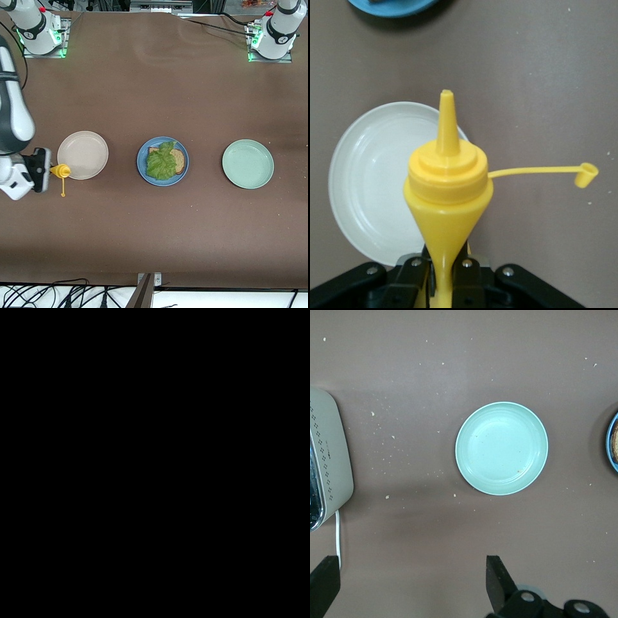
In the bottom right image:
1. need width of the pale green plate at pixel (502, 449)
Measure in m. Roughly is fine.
0.20 m
